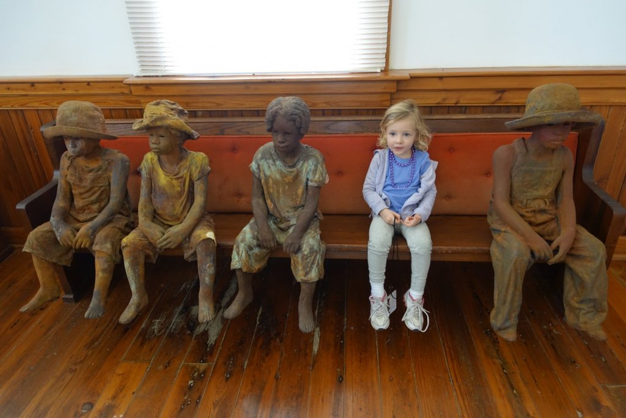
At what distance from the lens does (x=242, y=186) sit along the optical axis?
8.64 feet

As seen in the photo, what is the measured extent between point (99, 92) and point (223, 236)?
1468 millimetres

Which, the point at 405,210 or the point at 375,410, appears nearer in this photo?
the point at 375,410

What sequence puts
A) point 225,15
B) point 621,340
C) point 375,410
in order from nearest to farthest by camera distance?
point 375,410 → point 621,340 → point 225,15

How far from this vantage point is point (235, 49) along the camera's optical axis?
2602 mm

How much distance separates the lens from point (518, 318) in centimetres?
226

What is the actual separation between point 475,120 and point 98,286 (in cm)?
244

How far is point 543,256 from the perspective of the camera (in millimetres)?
1990

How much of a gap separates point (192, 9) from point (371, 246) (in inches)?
74.2

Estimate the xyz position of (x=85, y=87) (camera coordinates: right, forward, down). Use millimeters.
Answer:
(-1602, 2766, -856)

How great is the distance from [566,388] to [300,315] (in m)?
1.33

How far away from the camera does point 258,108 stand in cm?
269

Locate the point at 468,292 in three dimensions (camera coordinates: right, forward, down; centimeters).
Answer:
(100, 254, 54)

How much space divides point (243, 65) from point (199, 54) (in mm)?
304

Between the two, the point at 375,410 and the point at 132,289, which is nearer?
the point at 375,410

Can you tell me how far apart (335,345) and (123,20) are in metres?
2.49

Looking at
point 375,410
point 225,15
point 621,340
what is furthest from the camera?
point 225,15

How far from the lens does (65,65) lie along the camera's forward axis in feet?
9.16

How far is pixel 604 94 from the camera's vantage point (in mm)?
2445

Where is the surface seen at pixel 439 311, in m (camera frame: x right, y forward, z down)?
(0.77, 2.38, 0.62)

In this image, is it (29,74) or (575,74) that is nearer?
(575,74)

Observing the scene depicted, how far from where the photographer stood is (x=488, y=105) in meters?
2.57

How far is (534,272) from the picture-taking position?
2701mm
